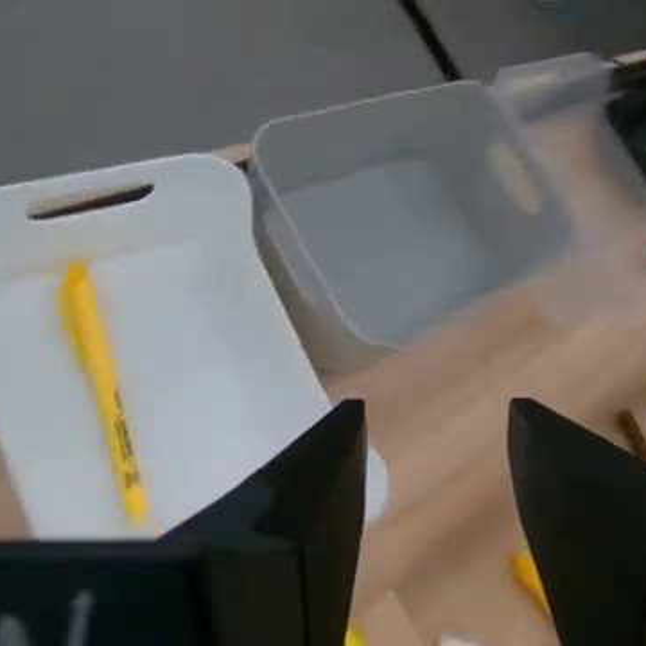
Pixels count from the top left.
Lateral shift needed to align the end effector with the yellow marker near (79, 298)? No need to be exact. Answer: Compared with the fingertips, the yellow marker near (79, 298) sits off to the side by 17cm to the left.
How far does the camera sit from the yellow marker near (79, 298)? No need to be exact. Answer: The depth of the yellow marker near (79, 298) is 30cm.
